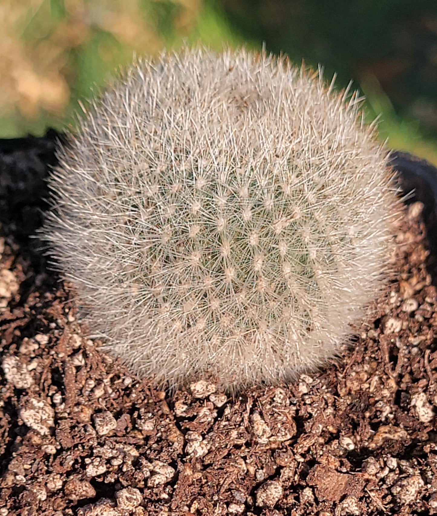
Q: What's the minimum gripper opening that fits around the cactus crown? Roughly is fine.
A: 6 cm
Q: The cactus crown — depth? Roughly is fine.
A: Close to 13 cm.
